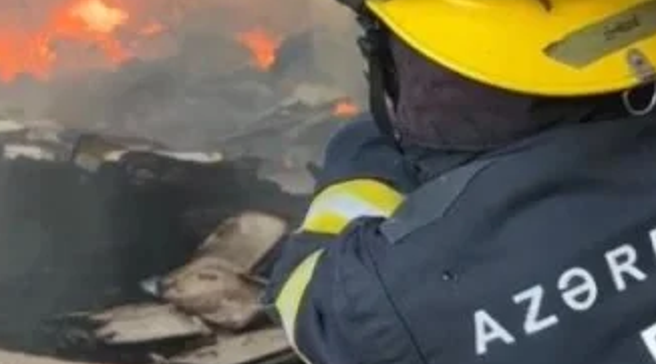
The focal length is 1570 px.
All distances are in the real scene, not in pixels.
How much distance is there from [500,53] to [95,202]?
2128 millimetres

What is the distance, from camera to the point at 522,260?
51.4 inches

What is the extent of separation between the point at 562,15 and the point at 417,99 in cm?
15

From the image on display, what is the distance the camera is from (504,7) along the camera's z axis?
143cm

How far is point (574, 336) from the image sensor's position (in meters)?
1.30

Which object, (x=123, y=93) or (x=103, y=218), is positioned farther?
(x=123, y=93)

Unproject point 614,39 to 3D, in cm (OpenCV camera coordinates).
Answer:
(26, -13, 142)

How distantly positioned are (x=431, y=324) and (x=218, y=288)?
1803mm

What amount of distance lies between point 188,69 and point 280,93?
0.27 m

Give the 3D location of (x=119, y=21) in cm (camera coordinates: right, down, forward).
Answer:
(-58, -45, 433)

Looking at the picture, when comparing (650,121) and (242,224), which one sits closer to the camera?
(650,121)

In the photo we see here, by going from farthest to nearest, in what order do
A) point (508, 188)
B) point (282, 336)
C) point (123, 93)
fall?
point (123, 93) → point (282, 336) → point (508, 188)

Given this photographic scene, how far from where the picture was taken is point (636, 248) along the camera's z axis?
132 cm

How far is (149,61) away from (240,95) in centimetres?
27

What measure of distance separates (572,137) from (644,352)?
0.62 ft

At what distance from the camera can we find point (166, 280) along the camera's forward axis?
314cm

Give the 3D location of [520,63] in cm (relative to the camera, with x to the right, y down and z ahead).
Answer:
(17, -11, 139)

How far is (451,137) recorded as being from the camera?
144cm

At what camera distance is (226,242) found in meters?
3.27

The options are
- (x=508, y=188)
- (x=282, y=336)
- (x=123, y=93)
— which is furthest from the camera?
(x=123, y=93)

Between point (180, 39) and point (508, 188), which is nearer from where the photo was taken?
point (508, 188)

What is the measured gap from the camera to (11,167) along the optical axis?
11.4 ft

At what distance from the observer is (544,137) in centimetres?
136
